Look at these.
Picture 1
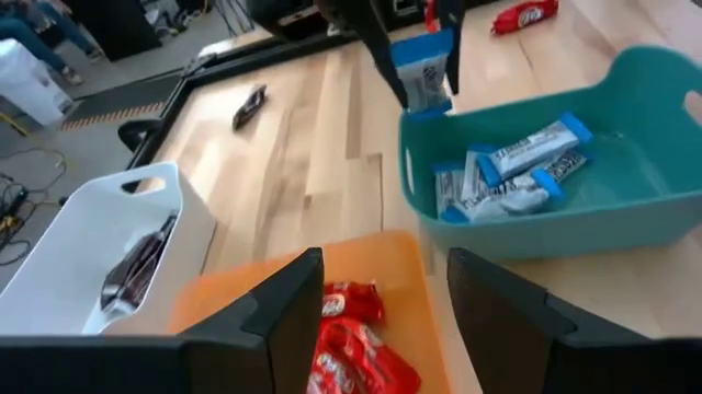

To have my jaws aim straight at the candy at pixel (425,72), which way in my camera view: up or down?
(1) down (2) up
2
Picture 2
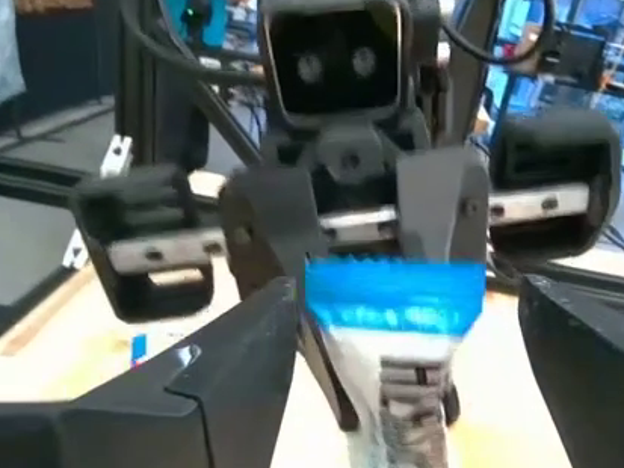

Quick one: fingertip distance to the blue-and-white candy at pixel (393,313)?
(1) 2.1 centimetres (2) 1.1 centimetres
1
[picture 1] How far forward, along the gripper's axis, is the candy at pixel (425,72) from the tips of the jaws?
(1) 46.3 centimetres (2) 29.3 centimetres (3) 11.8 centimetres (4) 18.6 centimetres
3
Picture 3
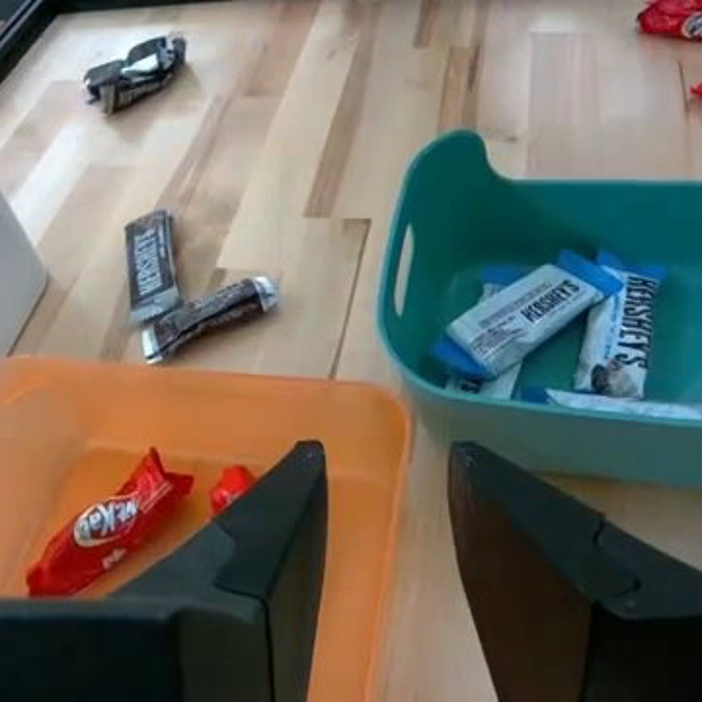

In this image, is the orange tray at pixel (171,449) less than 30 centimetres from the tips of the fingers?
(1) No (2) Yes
2
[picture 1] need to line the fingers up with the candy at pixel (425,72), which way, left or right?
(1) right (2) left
1
